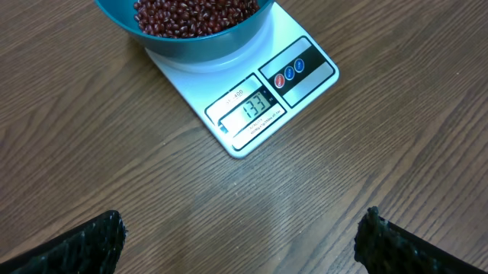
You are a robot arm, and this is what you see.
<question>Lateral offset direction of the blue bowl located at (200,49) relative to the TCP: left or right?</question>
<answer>Left</answer>
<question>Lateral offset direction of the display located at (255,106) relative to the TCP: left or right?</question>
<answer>Right</answer>
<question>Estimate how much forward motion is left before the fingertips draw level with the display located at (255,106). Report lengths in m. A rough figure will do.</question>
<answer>0.18 m</answer>
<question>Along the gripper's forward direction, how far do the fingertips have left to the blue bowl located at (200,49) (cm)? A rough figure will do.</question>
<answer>14 cm</answer>
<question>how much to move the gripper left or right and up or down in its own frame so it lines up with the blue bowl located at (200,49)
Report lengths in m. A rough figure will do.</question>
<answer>Left 0.04 m, up 0.05 m</answer>
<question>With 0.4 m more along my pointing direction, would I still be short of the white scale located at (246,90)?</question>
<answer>No</answer>
